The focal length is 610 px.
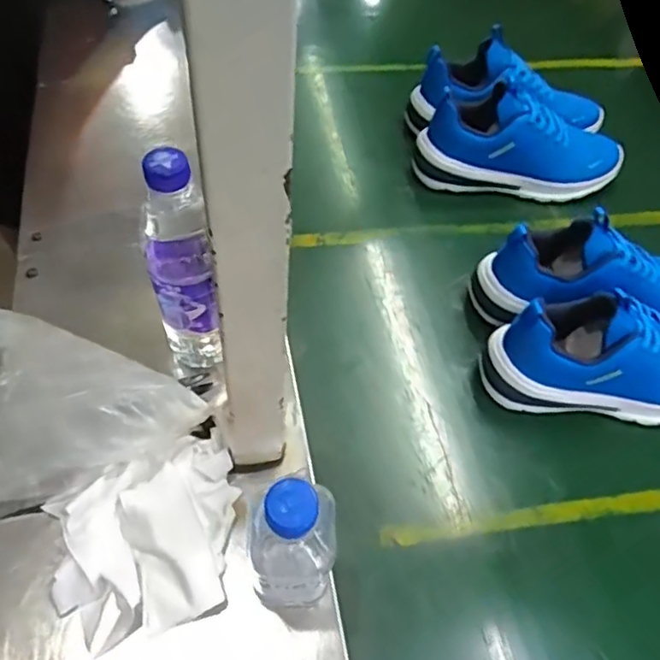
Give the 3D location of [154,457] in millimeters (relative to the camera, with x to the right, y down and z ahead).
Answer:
(-143, 104, 496)

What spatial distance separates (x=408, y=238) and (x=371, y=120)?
0.266 meters

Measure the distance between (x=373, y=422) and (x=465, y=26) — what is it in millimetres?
1200

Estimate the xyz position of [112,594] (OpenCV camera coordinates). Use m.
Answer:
(-0.164, 0.200, 0.460)

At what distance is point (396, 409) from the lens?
0.597 metres

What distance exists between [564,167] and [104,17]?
71.6 cm

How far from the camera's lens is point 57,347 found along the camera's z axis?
52.2 centimetres

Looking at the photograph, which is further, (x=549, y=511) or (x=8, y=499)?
(x=549, y=511)

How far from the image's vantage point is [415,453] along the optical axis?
1.879 ft

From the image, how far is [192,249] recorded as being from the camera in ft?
1.605

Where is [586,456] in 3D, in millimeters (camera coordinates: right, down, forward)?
(249, 122, 590)

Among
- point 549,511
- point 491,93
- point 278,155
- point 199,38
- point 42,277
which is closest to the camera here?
point 199,38

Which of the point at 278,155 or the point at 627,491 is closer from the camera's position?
the point at 278,155

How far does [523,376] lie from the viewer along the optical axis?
1.876 ft

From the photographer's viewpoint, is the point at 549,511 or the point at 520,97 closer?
the point at 549,511

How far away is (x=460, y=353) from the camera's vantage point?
65.5 centimetres

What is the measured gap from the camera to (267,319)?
35.6 cm

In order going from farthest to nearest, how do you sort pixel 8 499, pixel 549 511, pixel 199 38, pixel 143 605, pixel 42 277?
pixel 42 277 > pixel 549 511 > pixel 8 499 > pixel 143 605 > pixel 199 38

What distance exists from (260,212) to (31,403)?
29.2 cm

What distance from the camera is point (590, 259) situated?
597mm

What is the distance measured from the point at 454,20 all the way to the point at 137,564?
54.07 inches

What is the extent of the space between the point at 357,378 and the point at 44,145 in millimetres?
527

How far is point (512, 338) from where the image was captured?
0.579 m
